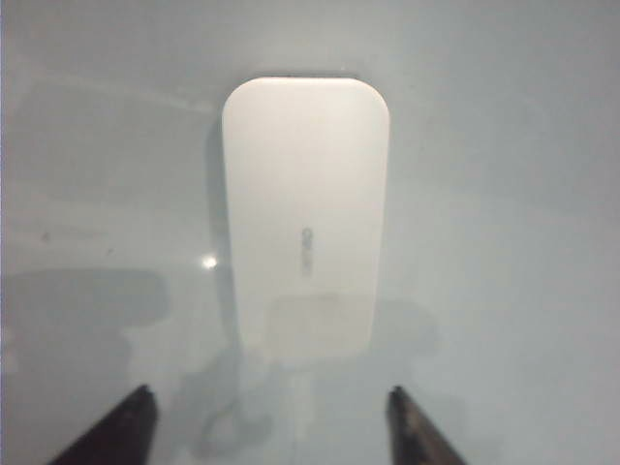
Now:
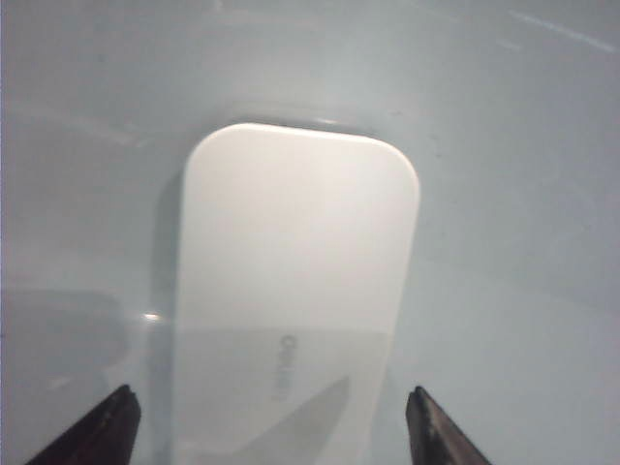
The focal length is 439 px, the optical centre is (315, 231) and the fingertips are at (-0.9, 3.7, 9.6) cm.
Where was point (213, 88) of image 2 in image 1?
[236, 54]
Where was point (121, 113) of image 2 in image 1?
[172, 83]
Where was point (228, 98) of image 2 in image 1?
[246, 58]
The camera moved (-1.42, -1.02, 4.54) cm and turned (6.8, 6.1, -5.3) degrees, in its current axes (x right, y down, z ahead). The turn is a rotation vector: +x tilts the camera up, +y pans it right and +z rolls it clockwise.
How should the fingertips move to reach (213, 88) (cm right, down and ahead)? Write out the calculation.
Match in image 1: (236, 54)
Lens distortion: small
With the camera's turn undone = (236, 54) rotated by (-6.8, -6.1, 5.3) degrees = (205, 100)
Disparity in y = 100 - 88 = 12 px
Pixels from centre = 100 - 231 = -131 px
Depth = (focal length × move down - pixels from centre × move ahead) / disparity = (439 × (-1.02) - (-131) × 4.54) / 12 = (-447.78 - (-594.74)) / 12 = 146.96 / 12 = 12.2 cm
Right of the camera = (x - centre x) × depth / focal length = (213 - 315) × 12.2 / 439 = -2.8 cm
Down from the camera = (y - centre y) × depth / focal length = (88 - 231) × 12.2 / 439 = -4.0 cm
Offset = (right, down, depth) - fingertips = (-2.8, -4.0, 12.2) - (-0.9, 3.7, 9.6) = (-1.9, -7.7, 2.6) cm
Between the fingers? no
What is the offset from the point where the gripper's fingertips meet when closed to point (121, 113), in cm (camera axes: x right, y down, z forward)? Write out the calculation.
Match in image 1: (172, 83)
Lens distortion: small, but the parallax is too slight for a reliable depth
Estimated depth ≈ 12.7 cm
Right of the camera = (x - centre x) × depth / focal length = (121 - 315) × 12.7 / 439 = -5.6 cm
Down from the camera = (y - centre y) × depth / focal length = (113 - 231) × 12.7 / 439 = -3.4 cm
Offset = (right, down, depth) - fingertips = (-5.6, -3.4, 12.7) - (-0.9, 3.7, 9.6) = (-4.7, -7.1, 3.1) cm
Between the fingers? no
